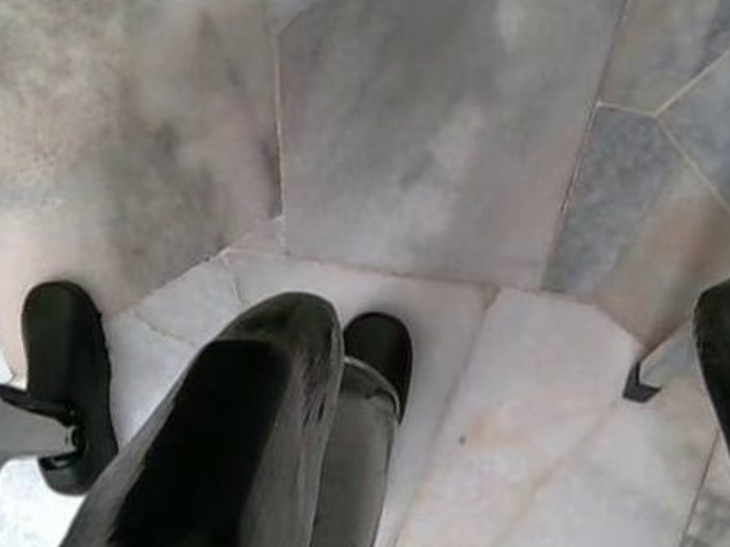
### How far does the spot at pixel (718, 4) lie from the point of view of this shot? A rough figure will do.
The spot at pixel (718, 4) sits about 60 cm away.

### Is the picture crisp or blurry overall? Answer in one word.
Blurry

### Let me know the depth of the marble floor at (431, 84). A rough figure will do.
Approximately 62 cm.

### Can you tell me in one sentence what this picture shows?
Several rounded black and grey parts are seen from above against a floor of irregular pale pink, white and grey stone pieces.

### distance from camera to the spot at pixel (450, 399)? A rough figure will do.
Its depth is about 62 cm.

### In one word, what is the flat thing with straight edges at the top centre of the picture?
Tile

